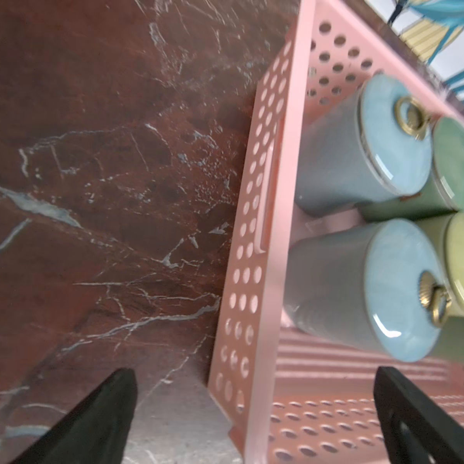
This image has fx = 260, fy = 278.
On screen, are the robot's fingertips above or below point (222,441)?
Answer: above
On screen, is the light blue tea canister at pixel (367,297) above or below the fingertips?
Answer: above
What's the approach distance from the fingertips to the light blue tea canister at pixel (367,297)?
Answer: roughly 49 millimetres
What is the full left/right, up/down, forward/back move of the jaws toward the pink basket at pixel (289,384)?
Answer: right by 28 millimetres, down by 104 millimetres, forward by 68 millimetres
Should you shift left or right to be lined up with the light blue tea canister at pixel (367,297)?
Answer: right
